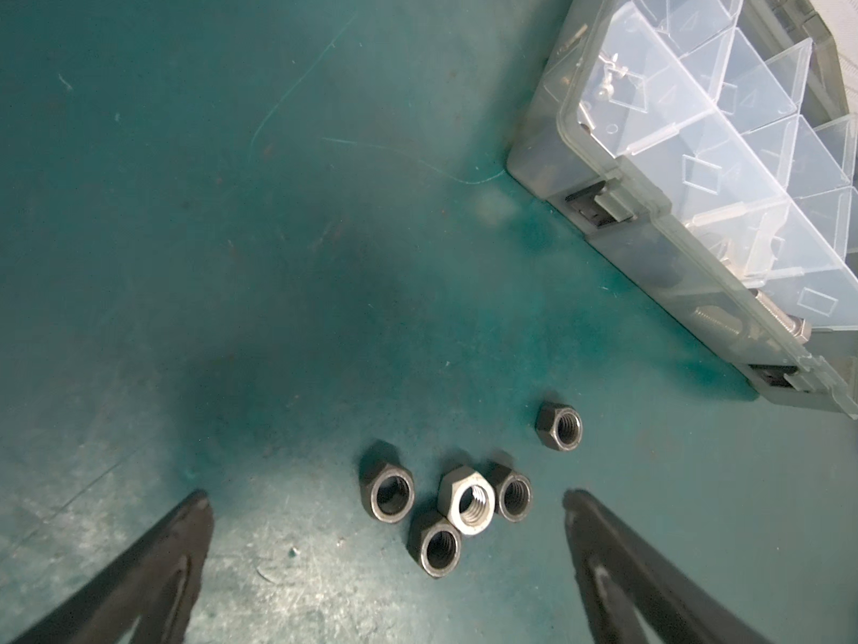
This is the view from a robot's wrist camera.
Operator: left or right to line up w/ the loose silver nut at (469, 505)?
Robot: right
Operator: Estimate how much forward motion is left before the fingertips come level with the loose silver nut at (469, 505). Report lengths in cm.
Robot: 5.4 cm
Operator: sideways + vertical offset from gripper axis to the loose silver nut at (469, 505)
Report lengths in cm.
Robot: right 4.1 cm / down 6.7 cm
